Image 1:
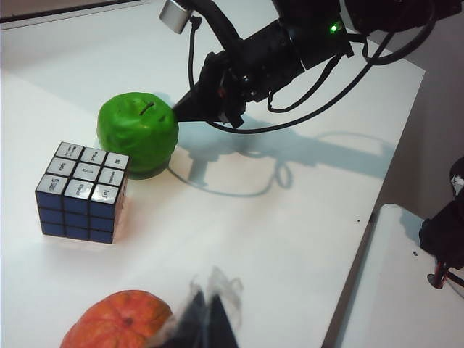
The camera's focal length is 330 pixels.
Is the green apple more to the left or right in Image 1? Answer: left
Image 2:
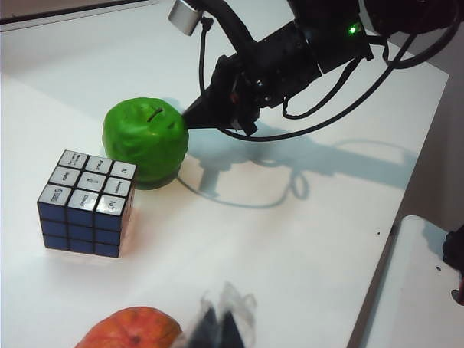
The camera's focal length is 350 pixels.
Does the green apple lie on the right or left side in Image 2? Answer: left
